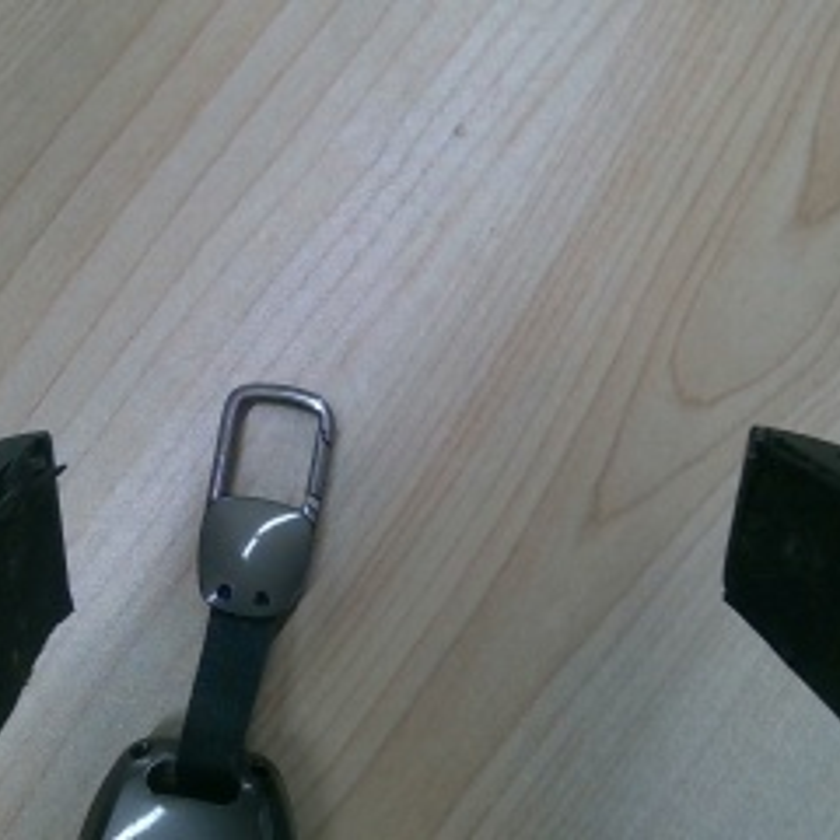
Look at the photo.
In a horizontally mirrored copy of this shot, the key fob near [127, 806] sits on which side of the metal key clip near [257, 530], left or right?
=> Right.
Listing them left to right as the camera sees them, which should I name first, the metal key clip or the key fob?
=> The key fob.
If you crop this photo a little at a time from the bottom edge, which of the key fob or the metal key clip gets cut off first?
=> The key fob.
